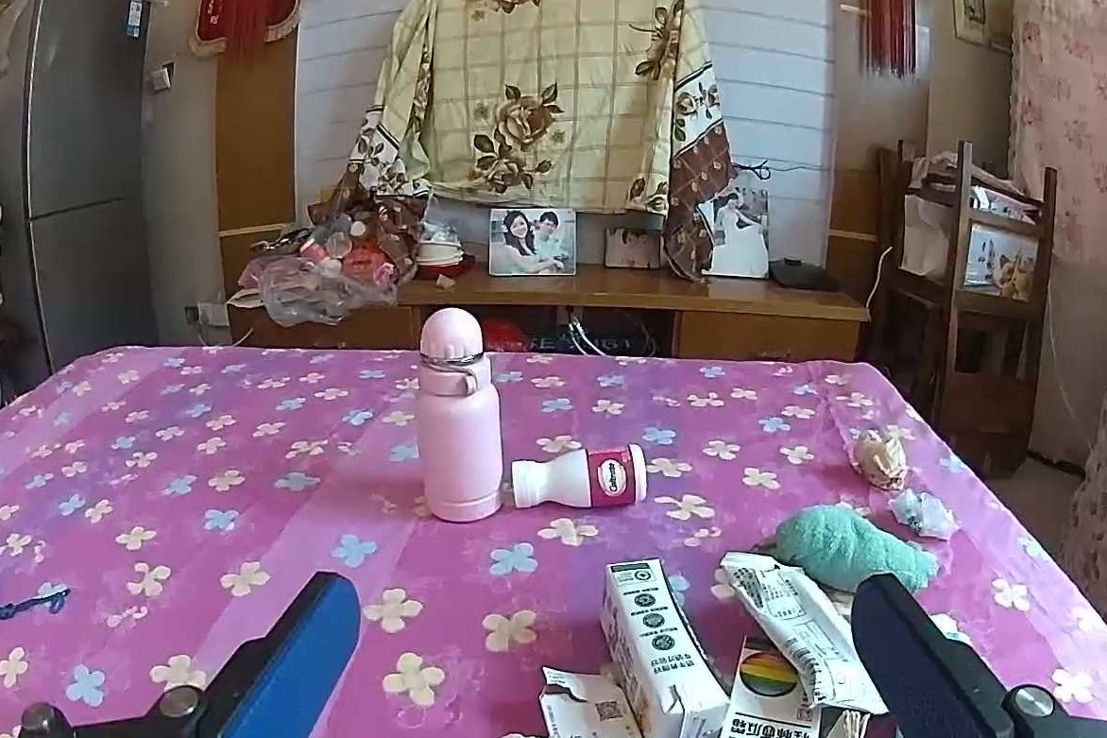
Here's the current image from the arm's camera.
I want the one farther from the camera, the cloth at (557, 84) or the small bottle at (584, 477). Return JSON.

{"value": "cloth"}

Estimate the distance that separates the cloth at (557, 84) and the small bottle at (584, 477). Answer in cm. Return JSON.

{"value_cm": 138.7}

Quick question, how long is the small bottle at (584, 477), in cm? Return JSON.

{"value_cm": 10.9}

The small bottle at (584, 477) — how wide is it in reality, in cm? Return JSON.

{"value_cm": 4.7}

